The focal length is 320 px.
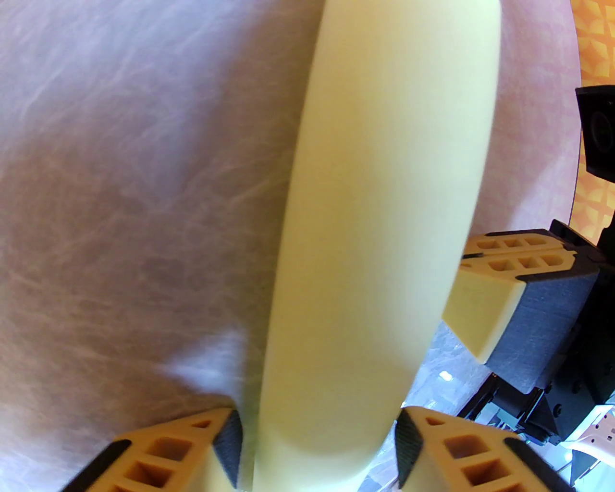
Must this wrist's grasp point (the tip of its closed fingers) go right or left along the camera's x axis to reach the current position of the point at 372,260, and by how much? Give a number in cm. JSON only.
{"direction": "right", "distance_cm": 1.6}

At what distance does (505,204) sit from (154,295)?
0.579 ft

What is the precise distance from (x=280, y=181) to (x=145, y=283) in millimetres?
36

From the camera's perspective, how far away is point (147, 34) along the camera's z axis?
0.041 metres

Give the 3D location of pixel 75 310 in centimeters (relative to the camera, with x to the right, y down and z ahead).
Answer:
(-4.8, 1.1, 5.2)

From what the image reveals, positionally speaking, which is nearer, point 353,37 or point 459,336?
point 353,37

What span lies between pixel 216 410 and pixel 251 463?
47 millimetres

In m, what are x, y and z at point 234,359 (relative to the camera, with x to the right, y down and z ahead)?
(-0.020, 0.027, 0.082)

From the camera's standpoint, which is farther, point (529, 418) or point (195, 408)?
point (529, 418)

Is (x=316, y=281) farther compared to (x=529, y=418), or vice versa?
(x=529, y=418)

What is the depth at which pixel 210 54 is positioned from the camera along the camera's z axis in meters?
0.049

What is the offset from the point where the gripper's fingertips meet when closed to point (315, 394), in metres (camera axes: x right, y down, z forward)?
(0.007, -0.015, -0.024)

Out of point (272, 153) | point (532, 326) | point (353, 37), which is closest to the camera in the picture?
point (353, 37)

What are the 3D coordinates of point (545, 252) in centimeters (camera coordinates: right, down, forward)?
(9.7, -0.2, 10.4)

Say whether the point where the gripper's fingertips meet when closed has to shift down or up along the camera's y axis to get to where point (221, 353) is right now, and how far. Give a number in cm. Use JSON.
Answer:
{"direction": "up", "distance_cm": 2.1}

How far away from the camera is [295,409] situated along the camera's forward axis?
0.072 m

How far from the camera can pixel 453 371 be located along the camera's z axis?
8.39 inches

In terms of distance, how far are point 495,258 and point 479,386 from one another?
30.2 cm

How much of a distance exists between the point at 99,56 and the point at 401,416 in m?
0.114

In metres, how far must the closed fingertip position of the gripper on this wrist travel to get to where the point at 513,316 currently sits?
0.081

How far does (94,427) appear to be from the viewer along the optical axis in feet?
0.203

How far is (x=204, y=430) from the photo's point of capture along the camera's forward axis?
71mm

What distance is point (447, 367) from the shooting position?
0.197 meters

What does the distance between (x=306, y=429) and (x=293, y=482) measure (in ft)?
0.102

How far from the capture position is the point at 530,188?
182 mm

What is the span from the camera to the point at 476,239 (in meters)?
0.132

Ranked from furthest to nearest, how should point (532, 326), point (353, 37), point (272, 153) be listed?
point (532, 326), point (272, 153), point (353, 37)
